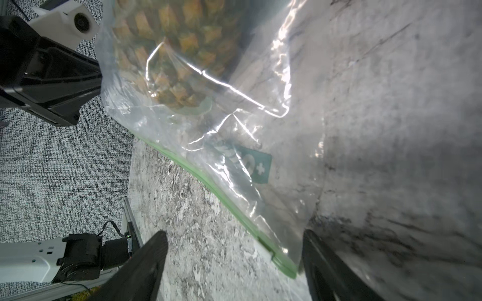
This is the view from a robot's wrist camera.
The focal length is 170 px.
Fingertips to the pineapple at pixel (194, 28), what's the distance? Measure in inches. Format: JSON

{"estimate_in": 5.1}

